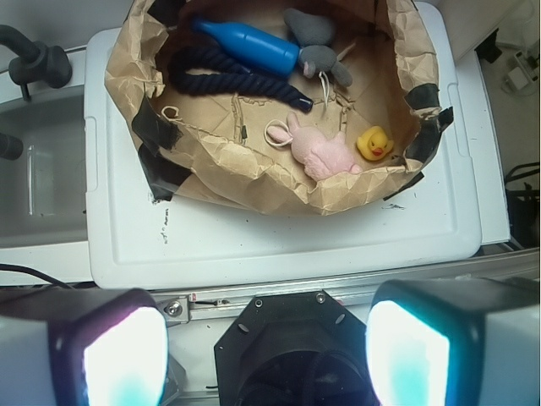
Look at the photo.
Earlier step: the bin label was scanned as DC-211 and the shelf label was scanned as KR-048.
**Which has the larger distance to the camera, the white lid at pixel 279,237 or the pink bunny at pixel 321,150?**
In terms of distance to the camera, between the white lid at pixel 279,237 and the pink bunny at pixel 321,150 the larger belongs to the white lid.

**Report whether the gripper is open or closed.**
Open

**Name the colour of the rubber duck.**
Yellow

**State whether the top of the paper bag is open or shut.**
Open

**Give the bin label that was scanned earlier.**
The bin label was scanned as DC-211.

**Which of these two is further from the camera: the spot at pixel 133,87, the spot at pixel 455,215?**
From the camera's viewpoint, the farther of the spot at pixel 133,87 and the spot at pixel 455,215 is the spot at pixel 455,215.

